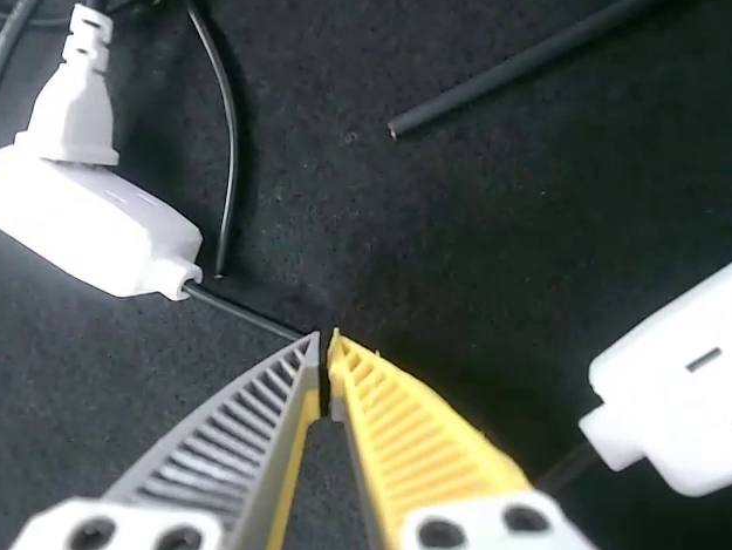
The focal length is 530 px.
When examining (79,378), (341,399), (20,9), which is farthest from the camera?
(79,378)

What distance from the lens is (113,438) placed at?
6.18 inches

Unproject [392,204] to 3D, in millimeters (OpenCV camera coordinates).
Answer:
(7, -17, 132)

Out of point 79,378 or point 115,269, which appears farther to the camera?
point 79,378

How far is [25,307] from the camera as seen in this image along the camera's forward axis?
16.7 cm

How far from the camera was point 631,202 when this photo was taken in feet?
0.384

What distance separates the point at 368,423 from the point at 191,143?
0.096 metres

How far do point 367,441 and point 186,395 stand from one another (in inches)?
2.97

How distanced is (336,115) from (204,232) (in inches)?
1.92

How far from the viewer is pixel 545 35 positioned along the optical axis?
12.2 cm

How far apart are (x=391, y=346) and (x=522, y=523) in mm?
62

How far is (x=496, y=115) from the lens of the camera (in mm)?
125

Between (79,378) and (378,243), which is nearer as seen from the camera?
(378,243)

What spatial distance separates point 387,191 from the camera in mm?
133

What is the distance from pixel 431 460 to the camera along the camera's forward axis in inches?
3.46

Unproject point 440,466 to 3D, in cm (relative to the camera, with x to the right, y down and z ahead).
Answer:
(1.2, 3.1, 8.6)

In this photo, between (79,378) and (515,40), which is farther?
(79,378)

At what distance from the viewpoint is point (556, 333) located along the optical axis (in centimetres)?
12.1

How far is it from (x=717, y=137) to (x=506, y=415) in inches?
2.92

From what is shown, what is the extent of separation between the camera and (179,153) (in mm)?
150

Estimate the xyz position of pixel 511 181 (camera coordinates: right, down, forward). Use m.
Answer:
(0.034, -0.022, 0.124)

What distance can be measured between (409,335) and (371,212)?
32mm

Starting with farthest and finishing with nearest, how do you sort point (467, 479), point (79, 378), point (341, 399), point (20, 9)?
point (79, 378)
point (20, 9)
point (341, 399)
point (467, 479)
